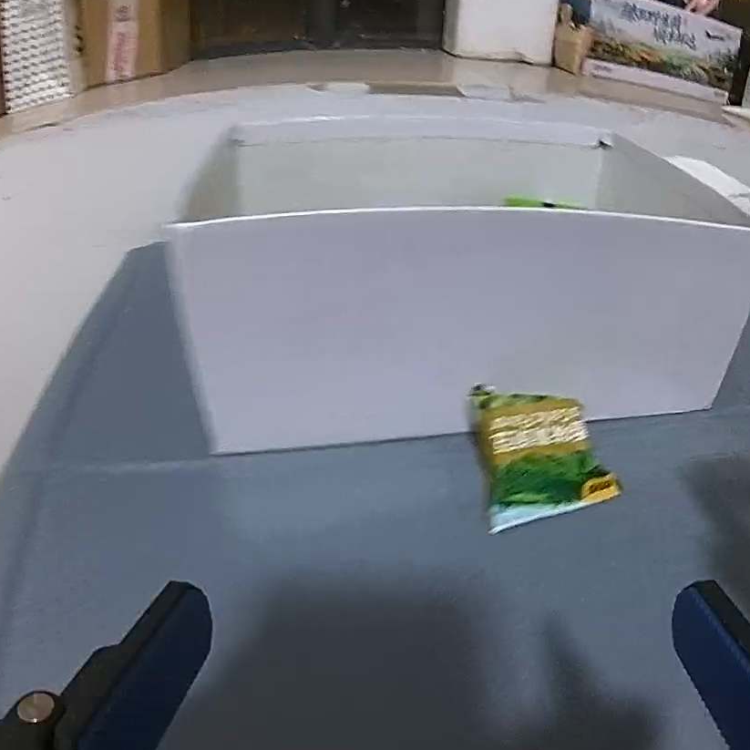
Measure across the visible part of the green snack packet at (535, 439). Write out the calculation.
Real size ≈ 5.8 cm
Edges: (523, 394), (556, 514)
Apparent size = sqrt((556 - 523)^2 + (514 - 394)^2) = 124 px
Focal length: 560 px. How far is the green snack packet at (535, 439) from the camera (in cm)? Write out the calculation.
Distance = focal length * real size / apparent size = 560 * 5.8 / 124 = 26.2 cm
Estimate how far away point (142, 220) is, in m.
0.47
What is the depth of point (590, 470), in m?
0.26
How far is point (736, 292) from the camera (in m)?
0.26
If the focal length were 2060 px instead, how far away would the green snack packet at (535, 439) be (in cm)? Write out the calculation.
Distance = focal length * real size / apparent size = 2060 * 5.8 / 124 = 96.4 cm
